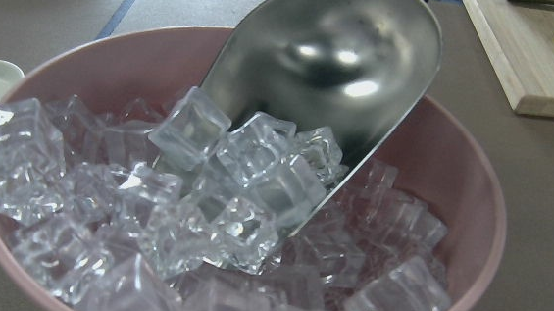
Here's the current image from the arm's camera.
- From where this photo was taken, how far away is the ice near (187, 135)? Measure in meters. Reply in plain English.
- 0.197m, roughly.
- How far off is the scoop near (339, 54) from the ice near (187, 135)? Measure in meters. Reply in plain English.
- My estimate is 0.082m.
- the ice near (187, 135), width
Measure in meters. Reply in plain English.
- Around 0.032m, I'd say.
